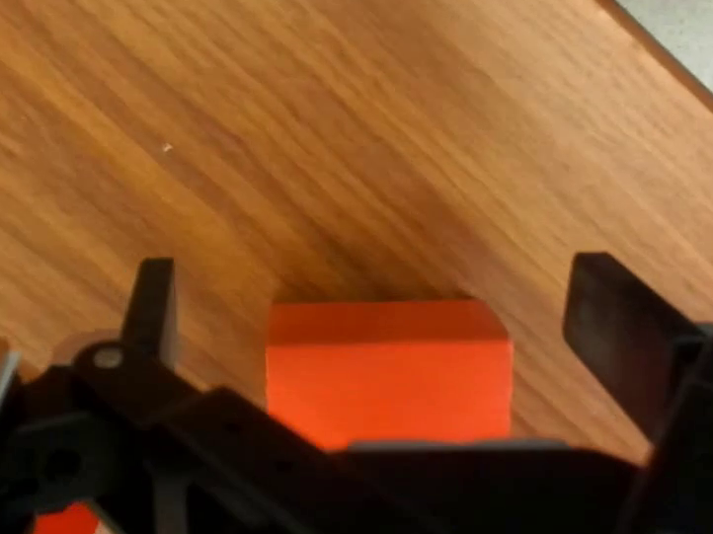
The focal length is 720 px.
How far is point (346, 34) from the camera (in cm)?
19.5
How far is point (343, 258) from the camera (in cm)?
20.7
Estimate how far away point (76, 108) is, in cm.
20.2
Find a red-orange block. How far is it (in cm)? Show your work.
Location: (386, 370)
Edges: (267, 377), (512, 372)
Span in pixels = √((512 - 267)² + (377 - 372)²) = 245 px
Real span ≈ 6.1 cm
Depth = focal length · real span / span in pixels = 720 · 6.1 / 245 = 17.9 cm
